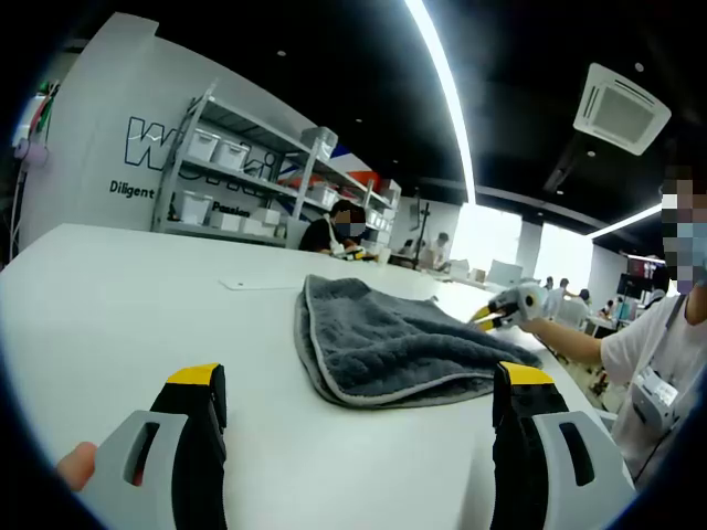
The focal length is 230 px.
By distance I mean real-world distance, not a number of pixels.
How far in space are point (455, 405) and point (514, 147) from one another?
404.8cm

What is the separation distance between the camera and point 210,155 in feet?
5.21

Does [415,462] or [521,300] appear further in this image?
[521,300]

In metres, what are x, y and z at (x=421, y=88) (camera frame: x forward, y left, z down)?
(2.145, -0.759, -2.111)

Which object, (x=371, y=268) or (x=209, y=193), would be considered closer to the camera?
(x=371, y=268)

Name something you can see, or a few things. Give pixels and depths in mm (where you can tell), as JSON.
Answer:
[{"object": "broad white table", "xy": [133, 287]}, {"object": "folded grey towel", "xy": [387, 345], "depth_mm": 211}]

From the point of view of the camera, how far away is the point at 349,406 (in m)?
0.16

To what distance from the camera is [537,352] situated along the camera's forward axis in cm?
35.8

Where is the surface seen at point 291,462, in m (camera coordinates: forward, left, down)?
(0.090, 0.036, 0.107)

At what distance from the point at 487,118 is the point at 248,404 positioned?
3.58m

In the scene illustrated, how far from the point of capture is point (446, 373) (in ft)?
0.66

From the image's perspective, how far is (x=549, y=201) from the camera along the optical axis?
3947 mm

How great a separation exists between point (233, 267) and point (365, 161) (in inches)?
197.92

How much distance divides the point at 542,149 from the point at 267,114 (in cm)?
403.1

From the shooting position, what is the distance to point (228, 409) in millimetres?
113

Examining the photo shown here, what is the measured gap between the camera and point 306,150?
2525mm

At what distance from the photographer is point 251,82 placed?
2076 mm

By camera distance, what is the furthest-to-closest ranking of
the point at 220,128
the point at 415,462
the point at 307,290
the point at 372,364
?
the point at 220,128
the point at 307,290
the point at 372,364
the point at 415,462
